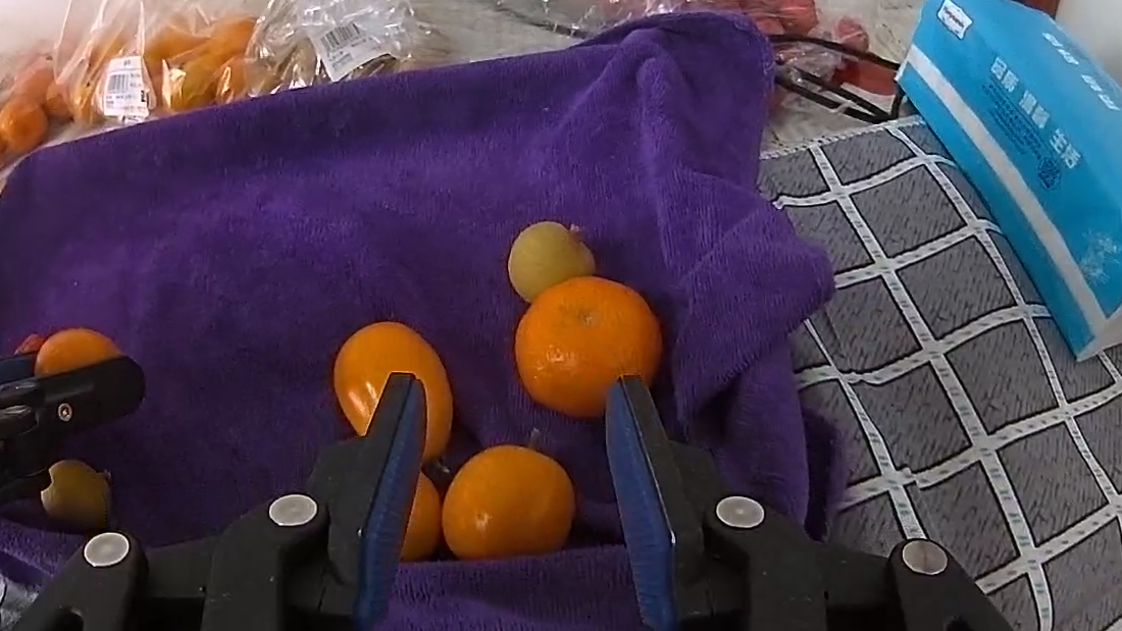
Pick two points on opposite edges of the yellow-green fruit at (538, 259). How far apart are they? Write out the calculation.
Real size ≈ 2.5 cm
Edge pixels: (508, 274), (581, 240)
Size in the image = √((581 − 508)² + (274 − 240)²) = 81 px
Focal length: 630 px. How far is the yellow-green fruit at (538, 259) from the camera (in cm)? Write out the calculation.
Depth = focal length × real size ÷ size in the image = 630 × 2.5 ÷ 81 = 19.4 cm
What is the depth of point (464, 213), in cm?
24.0
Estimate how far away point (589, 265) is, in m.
0.194
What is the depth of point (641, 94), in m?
0.236
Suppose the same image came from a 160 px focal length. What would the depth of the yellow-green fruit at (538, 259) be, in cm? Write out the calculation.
Depth = focal length × real size ÷ size in the image = 160 × 2.5 ÷ 81 = 4.9 cm
